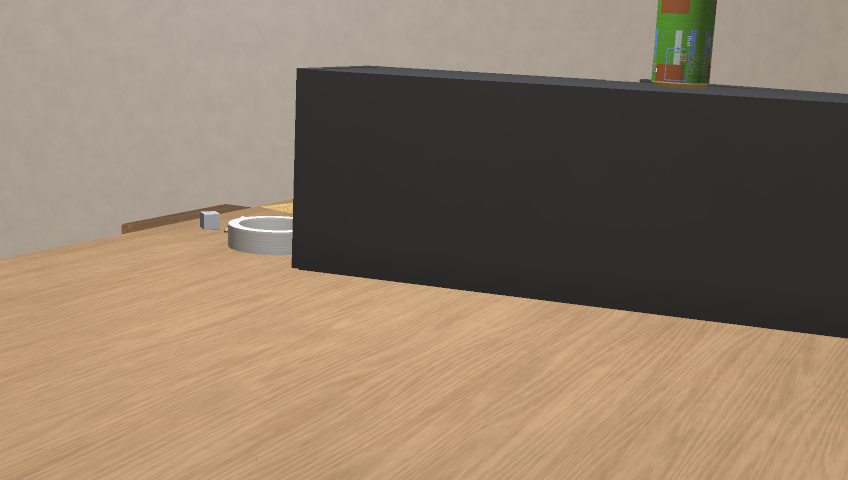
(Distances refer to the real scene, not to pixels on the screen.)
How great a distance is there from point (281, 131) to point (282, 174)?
0.158m

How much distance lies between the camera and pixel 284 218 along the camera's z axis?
1.211m

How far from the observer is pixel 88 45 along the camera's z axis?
385.4 centimetres

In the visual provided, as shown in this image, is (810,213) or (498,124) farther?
(498,124)

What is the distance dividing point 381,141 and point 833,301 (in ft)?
1.370

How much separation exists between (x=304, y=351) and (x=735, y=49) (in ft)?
12.433

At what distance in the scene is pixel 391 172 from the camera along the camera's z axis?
1.022 meters

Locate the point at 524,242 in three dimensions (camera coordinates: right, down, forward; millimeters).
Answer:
(90, 2, 990)

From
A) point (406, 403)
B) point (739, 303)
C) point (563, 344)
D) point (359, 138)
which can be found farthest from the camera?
point (359, 138)

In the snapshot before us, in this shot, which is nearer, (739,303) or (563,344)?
(563,344)

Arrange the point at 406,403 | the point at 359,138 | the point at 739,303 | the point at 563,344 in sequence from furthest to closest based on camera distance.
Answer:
the point at 359,138, the point at 739,303, the point at 563,344, the point at 406,403

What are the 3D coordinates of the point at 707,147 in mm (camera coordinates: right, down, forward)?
(237, -77, 924)

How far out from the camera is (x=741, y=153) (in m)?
0.916

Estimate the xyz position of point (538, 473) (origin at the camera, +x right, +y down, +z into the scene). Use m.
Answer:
(0.062, 0.127, 0.600)

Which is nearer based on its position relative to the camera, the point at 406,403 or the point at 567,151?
the point at 406,403

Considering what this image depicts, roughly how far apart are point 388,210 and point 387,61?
308.3cm

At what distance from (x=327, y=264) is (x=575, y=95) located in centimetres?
28.8

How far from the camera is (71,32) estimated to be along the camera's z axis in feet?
12.586

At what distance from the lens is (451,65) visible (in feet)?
13.418

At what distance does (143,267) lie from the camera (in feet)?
3.437

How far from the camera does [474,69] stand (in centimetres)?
410.8

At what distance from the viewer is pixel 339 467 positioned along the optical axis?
0.595 metres

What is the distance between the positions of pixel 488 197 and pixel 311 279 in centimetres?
18.4
